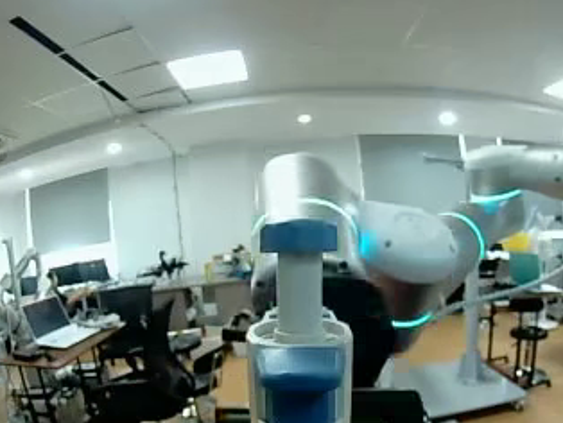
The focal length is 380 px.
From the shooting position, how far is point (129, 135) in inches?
161.13

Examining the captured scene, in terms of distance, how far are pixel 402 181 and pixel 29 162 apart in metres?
5.049

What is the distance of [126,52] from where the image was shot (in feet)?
8.150

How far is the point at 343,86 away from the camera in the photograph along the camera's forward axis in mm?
3789

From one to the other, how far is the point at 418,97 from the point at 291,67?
1.437 meters

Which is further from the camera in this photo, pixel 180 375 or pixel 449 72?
pixel 449 72

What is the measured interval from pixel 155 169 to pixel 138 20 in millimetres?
3439

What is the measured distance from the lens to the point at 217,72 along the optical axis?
304.6 cm

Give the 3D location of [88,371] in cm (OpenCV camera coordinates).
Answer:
(-138.3, 104.9, 226.3)

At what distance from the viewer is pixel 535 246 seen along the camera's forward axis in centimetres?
354.5

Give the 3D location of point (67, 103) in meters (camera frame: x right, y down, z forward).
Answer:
(-1.936, -1.112, 3.035)

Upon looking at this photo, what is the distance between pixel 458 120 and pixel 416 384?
11.937ft

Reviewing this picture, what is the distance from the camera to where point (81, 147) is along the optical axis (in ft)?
13.230

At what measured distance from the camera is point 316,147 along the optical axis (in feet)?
17.686

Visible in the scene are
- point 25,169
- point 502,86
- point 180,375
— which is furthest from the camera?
point 25,169

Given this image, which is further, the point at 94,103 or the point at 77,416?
the point at 94,103

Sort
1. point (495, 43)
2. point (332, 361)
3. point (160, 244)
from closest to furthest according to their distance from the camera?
1. point (332, 361)
2. point (495, 43)
3. point (160, 244)

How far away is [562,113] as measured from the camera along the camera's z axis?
3.751 metres

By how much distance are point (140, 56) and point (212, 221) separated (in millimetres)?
2919

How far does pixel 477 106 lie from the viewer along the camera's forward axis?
12.969 feet

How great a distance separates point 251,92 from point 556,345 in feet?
12.773

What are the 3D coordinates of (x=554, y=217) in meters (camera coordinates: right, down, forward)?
(4.208, -0.163, 4.859)

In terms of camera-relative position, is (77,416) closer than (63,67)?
Yes
